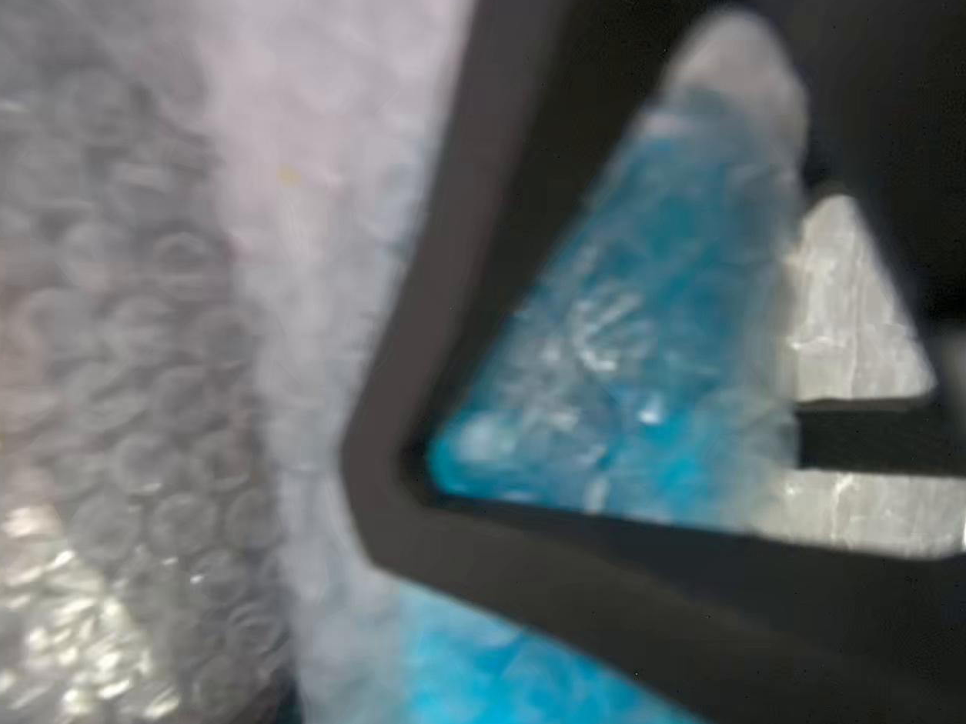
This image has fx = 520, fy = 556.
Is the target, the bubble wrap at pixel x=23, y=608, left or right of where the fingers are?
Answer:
left
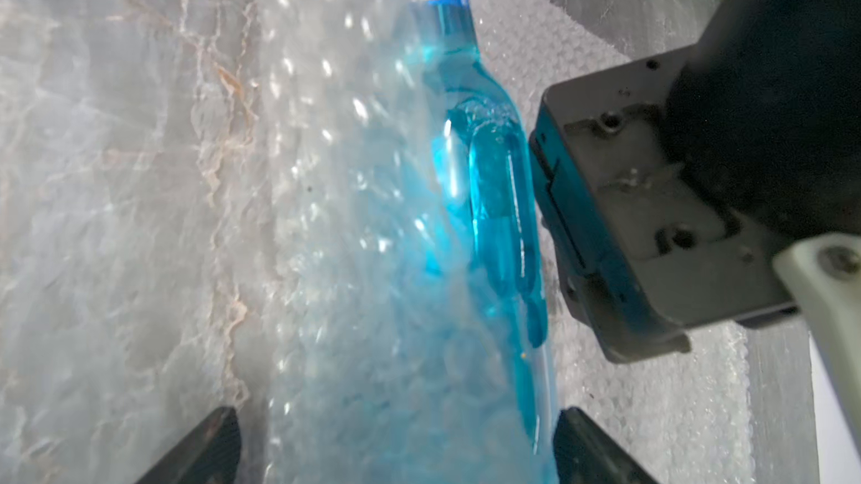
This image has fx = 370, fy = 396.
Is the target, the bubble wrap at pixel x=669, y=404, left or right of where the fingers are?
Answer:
right
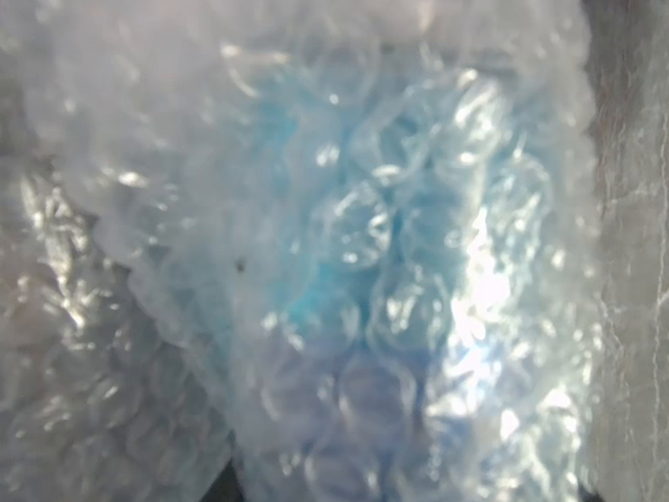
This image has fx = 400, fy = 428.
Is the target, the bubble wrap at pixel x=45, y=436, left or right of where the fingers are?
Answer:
left
